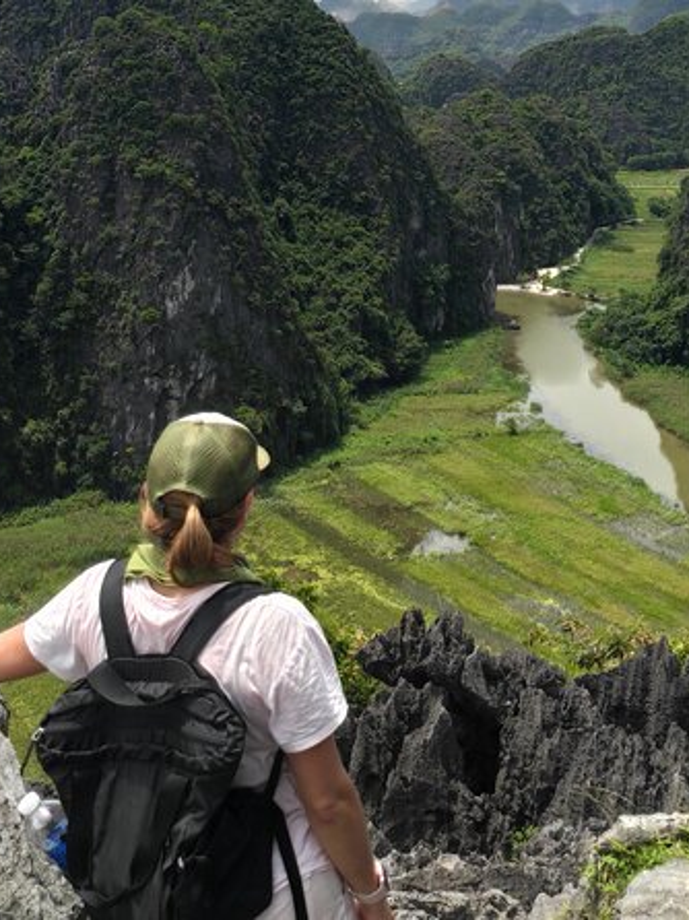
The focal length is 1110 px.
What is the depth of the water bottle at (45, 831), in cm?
522.7
